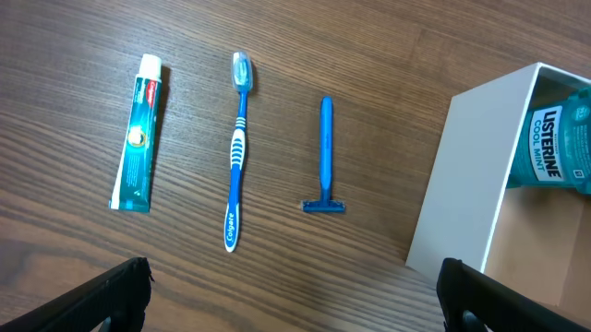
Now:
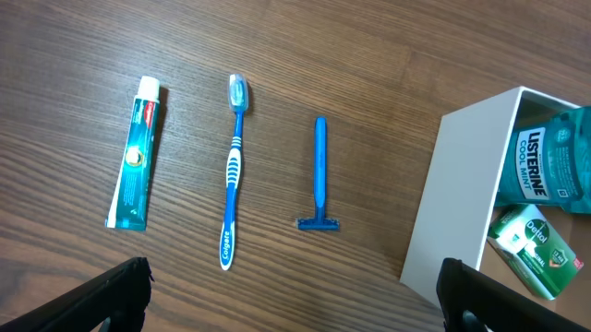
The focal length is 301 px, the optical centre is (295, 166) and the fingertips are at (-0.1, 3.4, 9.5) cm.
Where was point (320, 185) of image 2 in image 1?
[326, 167]
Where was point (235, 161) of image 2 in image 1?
[240, 143]
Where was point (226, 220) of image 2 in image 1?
[230, 203]
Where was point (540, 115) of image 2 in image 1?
[557, 93]
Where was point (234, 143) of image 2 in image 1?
[238, 124]
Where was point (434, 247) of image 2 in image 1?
[439, 236]
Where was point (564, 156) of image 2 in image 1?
[582, 135]
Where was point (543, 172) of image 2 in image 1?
[558, 153]
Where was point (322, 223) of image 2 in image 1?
[328, 205]
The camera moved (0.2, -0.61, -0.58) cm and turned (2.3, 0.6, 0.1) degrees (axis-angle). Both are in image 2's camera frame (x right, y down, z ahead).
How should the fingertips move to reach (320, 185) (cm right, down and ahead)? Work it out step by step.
Same point in image 1: (326, 167)
Lens distortion: small
Corrected for the turn = (326, 167) rotated by (-2.3, -0.6, -0.1) degrees = (323, 179)
Parallax in y = 179 - 185 = -6 px, too small to triangulate
Depth by eye ≈ 29.7 cm
Right of the camera = (x - centre x) * depth / focal length = (320 - 295) * 29.7 / 301 = 2.5 cm
Down from the camera = (y - centre y) * depth / focal length = (185 - 166) * 29.7 / 301 = 1.9 cm
Offset = (right, down, depth) - fingertips = (2.5, 1.9, 29.7) - (-0.1, 3.4, 9.5) = (2.6, -1.5, 20.2) cm
Between the fingers? no
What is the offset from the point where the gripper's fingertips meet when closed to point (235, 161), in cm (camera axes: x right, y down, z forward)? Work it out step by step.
Same point in image 1: (240, 143)
Lens distortion: small
Corrected for the turn = (240, 143) rotated by (-2.3, -0.6, -0.1) degrees = (237, 155)
Parallax in y = 155 - 161 = -6 px, too small to triangulate
Depth by eye ≈ 28.9 cm
Right of the camera = (x - centre x) * depth / focal length = (235 - 295) * 28.9 / 301 = -5.8 cm
Down from the camera = (y - centre y) * depth / focal length = (161 - 166) * 28.9 / 301 = -0.5 cm
Offset = (right, down, depth) - fingertips = (-5.8, -0.5, 28.9) - (-0.1, 3.4, 9.5) = (-5.7, -3.9, 19.4) cm
Between the fingers? no
